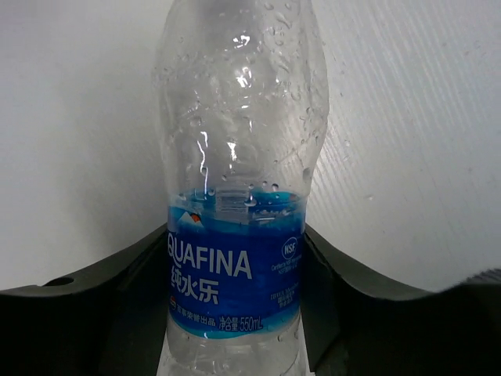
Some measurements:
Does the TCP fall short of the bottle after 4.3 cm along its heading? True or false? True
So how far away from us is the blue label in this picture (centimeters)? 10.0
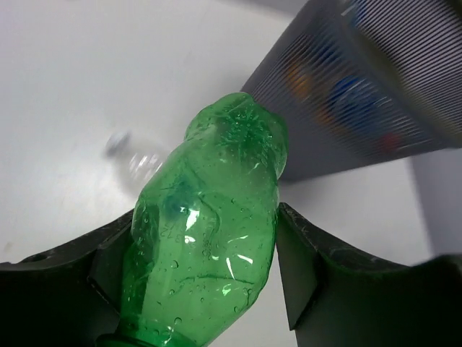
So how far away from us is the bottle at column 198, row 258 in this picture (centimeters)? 9.2
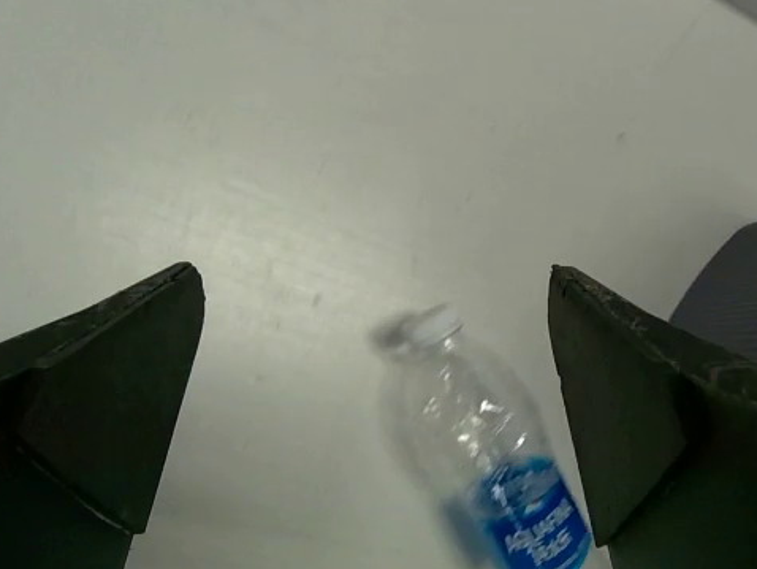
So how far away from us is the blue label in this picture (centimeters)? 31.2
